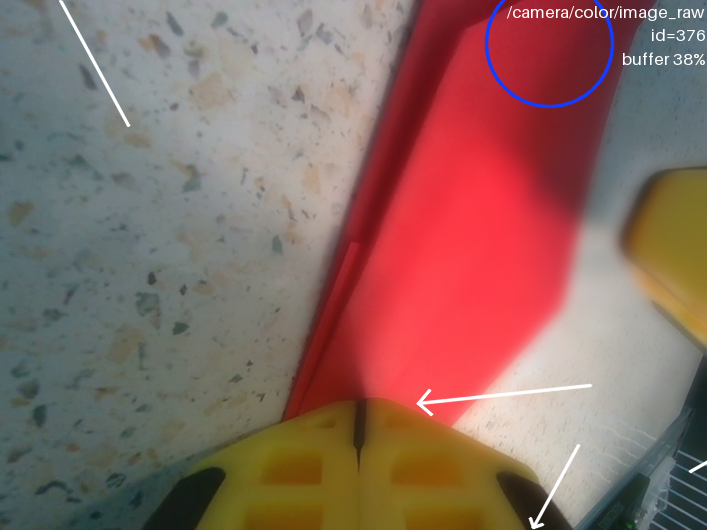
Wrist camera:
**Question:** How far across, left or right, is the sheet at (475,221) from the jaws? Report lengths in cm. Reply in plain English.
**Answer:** Probably 2.6 centimeters to the right.

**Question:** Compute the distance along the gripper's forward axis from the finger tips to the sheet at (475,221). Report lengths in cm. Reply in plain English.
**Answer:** Approx. 2.6 centimeters.

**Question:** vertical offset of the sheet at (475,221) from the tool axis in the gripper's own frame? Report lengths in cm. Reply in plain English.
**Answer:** Roughly 3.7 centimeters up.

